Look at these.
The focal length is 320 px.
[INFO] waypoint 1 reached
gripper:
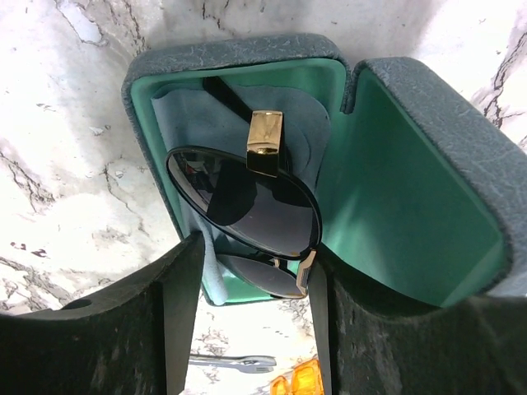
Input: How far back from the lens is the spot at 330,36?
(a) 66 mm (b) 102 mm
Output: b
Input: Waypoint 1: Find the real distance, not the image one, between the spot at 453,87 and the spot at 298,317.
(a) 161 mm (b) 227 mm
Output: b
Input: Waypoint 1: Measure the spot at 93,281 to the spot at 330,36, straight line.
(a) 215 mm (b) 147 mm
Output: a
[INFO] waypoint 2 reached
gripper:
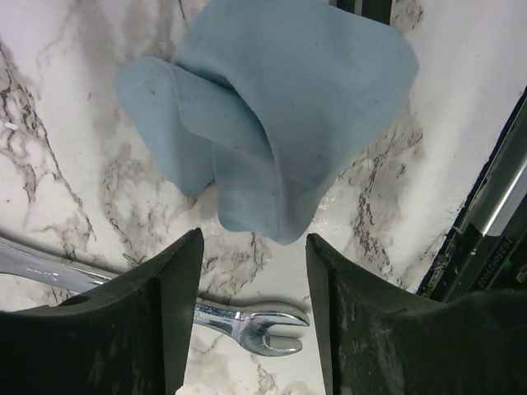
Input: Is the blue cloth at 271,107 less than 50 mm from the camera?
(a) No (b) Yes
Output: a
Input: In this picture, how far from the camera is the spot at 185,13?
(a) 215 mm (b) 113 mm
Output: b
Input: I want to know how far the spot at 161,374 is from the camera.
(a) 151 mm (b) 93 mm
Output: b
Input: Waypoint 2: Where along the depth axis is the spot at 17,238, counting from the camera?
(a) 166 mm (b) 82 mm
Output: a
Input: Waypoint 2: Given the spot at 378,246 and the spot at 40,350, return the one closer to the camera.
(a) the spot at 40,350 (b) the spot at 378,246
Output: a
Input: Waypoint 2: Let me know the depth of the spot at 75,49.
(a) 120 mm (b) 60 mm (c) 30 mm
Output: a
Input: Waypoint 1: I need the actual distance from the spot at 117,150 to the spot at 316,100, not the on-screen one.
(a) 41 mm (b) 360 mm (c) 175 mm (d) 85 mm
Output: d
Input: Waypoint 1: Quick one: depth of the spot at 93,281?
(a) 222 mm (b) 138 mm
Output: a
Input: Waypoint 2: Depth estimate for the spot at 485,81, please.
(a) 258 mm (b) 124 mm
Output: b
